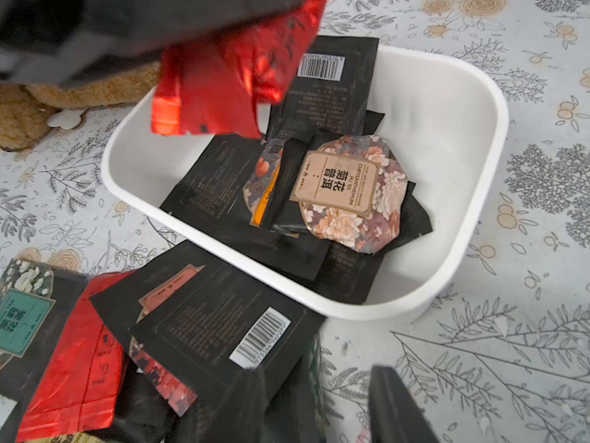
* **approach-axis distance from the fingertips to the barcode at (261, 338):** 0.083 m
* **the barcode at (261, 338) left-right relation to gripper:** left
